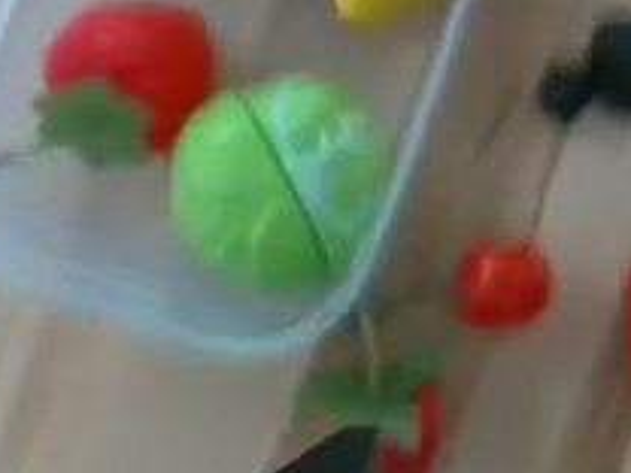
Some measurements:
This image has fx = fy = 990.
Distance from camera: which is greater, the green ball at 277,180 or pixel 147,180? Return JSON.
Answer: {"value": "pixel 147,180"}
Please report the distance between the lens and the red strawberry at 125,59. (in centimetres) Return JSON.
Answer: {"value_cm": 24.1}
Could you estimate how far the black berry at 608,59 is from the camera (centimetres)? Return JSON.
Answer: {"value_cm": 24.2}
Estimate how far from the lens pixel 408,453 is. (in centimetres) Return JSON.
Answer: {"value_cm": 24.7}
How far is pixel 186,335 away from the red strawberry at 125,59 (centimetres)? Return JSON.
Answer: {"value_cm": 7.4}
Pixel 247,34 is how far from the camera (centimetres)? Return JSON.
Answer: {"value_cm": 27.8}
